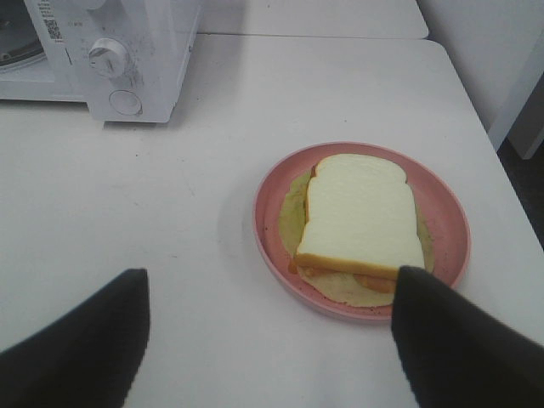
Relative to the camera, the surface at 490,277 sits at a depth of 15.7 inches.
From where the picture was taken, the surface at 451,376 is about 3.5 inches away.
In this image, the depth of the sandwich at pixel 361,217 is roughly 14.9 inches.
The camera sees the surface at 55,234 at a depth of 16.6 inches.
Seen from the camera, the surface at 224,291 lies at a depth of 15.0 inches.
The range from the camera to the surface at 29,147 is 19.9 inches.
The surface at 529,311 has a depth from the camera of 14.8 inches.
